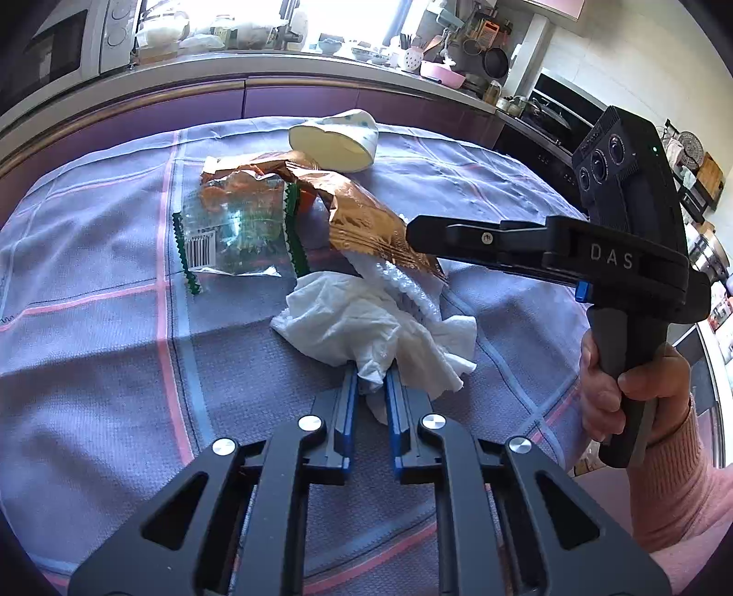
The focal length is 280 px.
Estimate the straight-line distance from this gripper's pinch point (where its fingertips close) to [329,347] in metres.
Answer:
0.024

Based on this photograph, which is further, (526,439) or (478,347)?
(478,347)

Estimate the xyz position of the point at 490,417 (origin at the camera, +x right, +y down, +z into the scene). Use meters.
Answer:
(0.065, 0.066, 0.133)

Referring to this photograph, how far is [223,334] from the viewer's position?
0.121 meters

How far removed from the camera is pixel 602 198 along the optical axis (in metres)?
0.124

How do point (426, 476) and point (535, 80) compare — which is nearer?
point (426, 476)

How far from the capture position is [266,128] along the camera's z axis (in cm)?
28.1

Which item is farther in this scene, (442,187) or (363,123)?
(442,187)

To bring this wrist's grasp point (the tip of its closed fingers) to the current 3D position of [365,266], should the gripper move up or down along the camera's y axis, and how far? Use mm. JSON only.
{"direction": "up", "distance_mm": 49}

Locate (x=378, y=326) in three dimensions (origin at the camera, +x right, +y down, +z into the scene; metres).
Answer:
(0.004, 0.012, 0.116)

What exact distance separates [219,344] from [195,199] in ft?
0.314

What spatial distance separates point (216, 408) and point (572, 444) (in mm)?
207

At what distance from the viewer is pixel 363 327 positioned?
0.381 ft

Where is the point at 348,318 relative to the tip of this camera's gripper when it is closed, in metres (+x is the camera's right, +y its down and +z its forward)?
(-0.009, -0.025, -0.012)

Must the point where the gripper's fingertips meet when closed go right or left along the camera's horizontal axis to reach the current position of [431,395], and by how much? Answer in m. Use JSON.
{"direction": "right", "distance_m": 0.029}

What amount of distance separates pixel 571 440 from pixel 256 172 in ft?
0.886

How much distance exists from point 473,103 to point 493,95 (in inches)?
26.82

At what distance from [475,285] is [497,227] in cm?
8.8

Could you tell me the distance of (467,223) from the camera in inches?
4.76

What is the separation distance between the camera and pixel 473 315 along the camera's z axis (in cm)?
17.8

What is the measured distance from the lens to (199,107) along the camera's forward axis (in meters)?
0.391

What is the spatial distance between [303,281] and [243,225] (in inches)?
1.95

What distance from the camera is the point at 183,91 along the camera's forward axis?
13.35 inches

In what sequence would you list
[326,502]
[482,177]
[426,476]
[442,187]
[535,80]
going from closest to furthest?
[426,476] < [326,502] < [442,187] < [482,177] < [535,80]

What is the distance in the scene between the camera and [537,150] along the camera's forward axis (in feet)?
3.947

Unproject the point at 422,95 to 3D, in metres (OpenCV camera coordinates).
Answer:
(0.191, -0.722, 0.819)

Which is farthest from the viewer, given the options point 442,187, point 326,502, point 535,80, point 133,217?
point 535,80
